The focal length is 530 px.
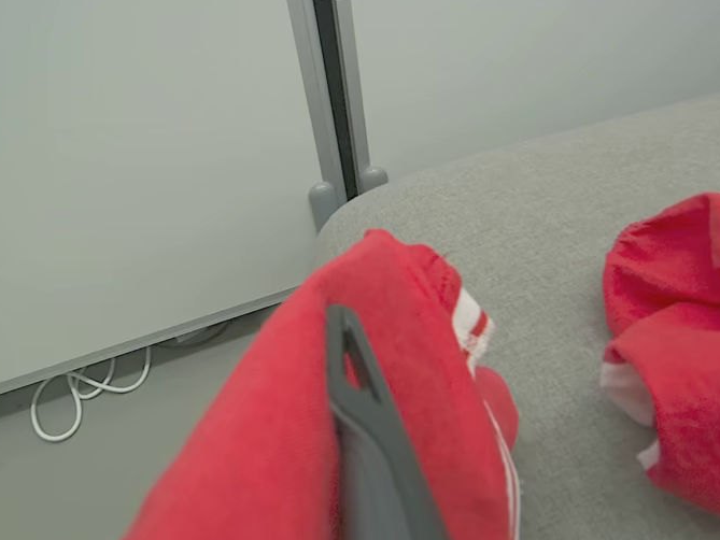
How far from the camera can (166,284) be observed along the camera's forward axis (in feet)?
2.460

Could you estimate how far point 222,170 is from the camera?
0.694m

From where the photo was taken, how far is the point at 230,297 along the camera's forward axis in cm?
80.0

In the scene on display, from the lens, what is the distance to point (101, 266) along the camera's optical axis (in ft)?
2.304

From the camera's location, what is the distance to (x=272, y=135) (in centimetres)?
69.3

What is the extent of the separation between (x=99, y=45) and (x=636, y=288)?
1.933 feet

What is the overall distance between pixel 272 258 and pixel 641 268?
0.598m

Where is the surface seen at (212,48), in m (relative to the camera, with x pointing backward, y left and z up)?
(-0.616, 0.175, 0.260)

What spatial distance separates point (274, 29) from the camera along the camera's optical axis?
63.0cm

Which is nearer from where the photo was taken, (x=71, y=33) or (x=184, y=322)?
(x=71, y=33)

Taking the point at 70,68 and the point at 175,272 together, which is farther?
the point at 175,272

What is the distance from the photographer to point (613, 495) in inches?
8.31

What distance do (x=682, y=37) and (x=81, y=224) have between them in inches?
35.10

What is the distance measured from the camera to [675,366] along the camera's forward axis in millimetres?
170

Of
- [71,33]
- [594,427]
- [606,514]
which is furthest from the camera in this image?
[71,33]

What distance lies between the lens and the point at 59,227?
25.84 inches

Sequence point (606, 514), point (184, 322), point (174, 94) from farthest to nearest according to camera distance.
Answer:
point (184, 322) > point (174, 94) > point (606, 514)

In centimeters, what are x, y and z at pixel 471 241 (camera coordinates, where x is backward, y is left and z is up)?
(-36.8, -7.6, 1.9)

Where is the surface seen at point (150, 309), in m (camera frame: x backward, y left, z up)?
(-0.762, 0.315, -0.059)

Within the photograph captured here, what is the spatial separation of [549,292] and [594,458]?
108 mm

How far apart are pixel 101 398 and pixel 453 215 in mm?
665

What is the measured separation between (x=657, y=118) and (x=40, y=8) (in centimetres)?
62.8

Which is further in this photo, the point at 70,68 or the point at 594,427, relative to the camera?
the point at 70,68
